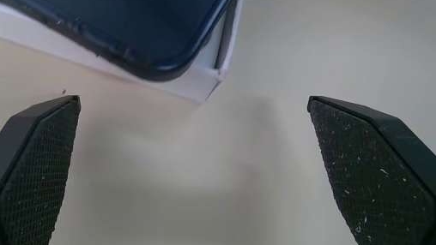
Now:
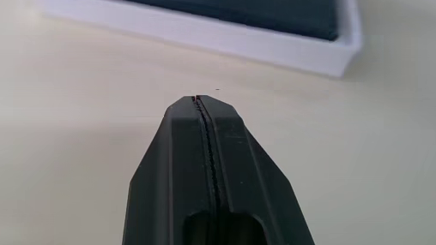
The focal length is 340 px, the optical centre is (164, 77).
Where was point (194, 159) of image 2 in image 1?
on the gripper
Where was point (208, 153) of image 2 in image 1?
on the gripper
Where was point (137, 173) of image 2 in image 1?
on the gripper
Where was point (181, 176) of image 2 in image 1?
on the gripper
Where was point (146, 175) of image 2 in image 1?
on the gripper
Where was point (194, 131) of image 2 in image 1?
on the gripper
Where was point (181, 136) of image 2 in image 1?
on the gripper
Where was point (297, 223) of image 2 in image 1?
on the gripper
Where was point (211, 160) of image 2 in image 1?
on the gripper
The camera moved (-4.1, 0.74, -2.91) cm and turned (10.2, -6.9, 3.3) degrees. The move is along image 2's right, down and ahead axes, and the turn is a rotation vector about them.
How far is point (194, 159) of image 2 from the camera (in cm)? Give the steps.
Match in image 1: it moves with the camera, so can't triangulate
Depth by eye ≈ 6.6 cm
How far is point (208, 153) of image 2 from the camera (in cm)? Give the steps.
Match in image 1: it moves with the camera, so can't triangulate
Depth by eye ≈ 6.7 cm
